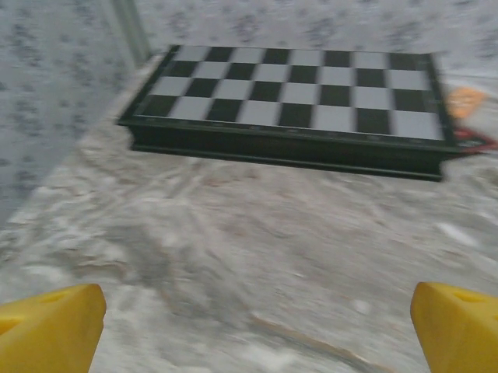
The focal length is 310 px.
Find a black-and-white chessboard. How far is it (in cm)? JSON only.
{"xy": [296, 93], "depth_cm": 35.3}
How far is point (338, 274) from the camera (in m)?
0.257
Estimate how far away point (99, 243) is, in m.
0.294
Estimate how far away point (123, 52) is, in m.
0.527
